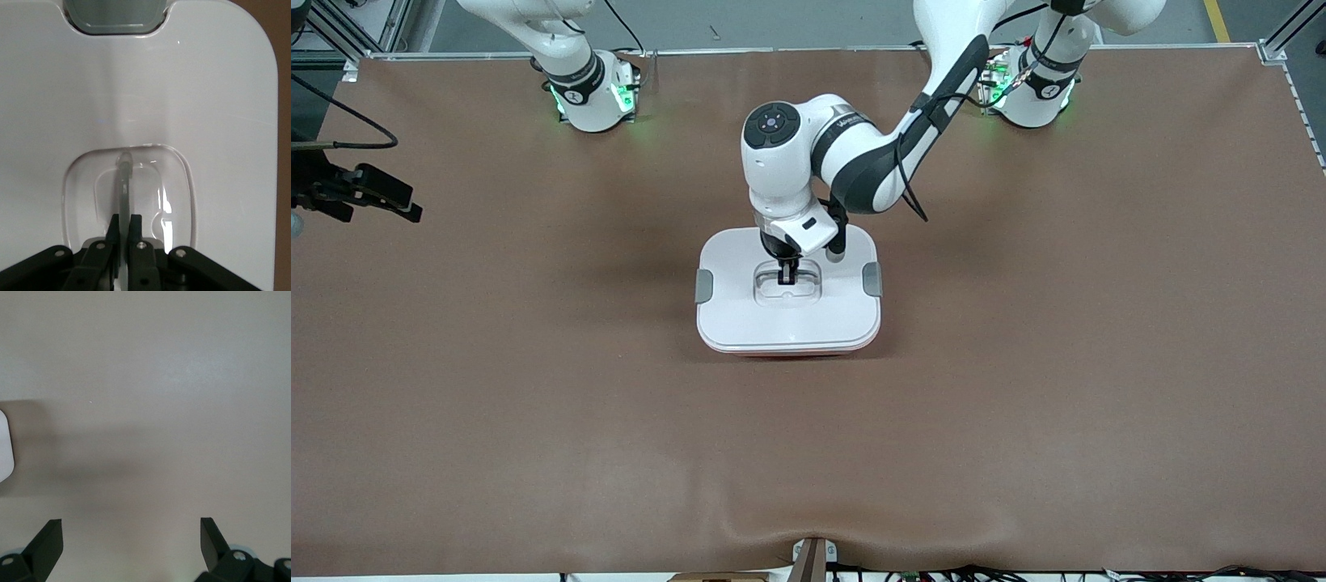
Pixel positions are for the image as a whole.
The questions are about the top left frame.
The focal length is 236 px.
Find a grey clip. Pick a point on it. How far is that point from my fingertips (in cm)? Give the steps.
Where the fingertips would meet: at (126, 236), depth: about 16.4 cm
Grey clip: at (115, 14), depth: about 18.0 cm
Forward = object depth - fingertip depth = 18.0 - 16.4 = 1.6 cm
Right of the fingertips: about -1.0 cm
Down from the fingertips: about -16.5 cm
Straight-line distance = sqrt(forward^2 + right^2 + down^2) = sqrt(1.6^2 + (-1.0)^2 + (-16.5)^2) = 16.6 cm
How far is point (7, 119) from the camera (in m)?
0.148
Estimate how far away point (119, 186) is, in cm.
14.9
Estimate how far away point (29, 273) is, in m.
0.096
